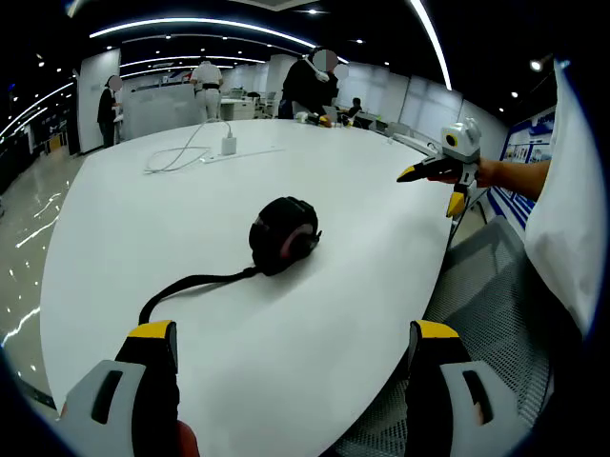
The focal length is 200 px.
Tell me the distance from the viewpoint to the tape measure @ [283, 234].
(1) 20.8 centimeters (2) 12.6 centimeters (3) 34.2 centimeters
1
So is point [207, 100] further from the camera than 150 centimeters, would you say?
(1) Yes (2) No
1
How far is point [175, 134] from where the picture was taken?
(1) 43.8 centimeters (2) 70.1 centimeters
2
